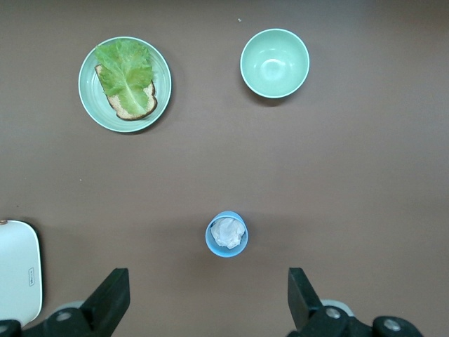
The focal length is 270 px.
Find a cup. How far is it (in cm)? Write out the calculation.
Position in the image: (223, 252)
Endpoints: (205, 234), (248, 234)
Size in pixels = 248 - 205 = 43 px
Real size ≈ 8.4 cm
Depth = focal length * real size / size in pixels = 270 * 8.4 / 43 = 52.7 cm
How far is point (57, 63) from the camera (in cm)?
59.7
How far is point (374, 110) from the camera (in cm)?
58.1
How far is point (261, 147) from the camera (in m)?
0.59
